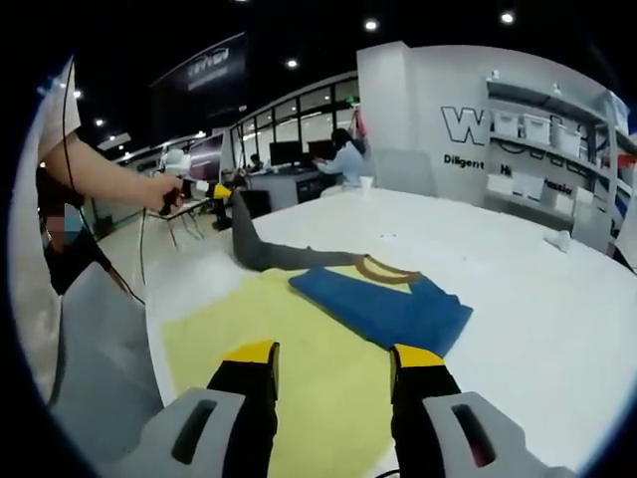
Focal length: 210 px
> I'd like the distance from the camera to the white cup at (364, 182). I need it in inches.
40.5
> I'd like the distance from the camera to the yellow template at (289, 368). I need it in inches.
8.9
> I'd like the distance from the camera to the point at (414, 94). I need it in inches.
77.9
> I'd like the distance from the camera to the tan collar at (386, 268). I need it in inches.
16.3
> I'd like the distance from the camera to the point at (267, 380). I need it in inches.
2.7
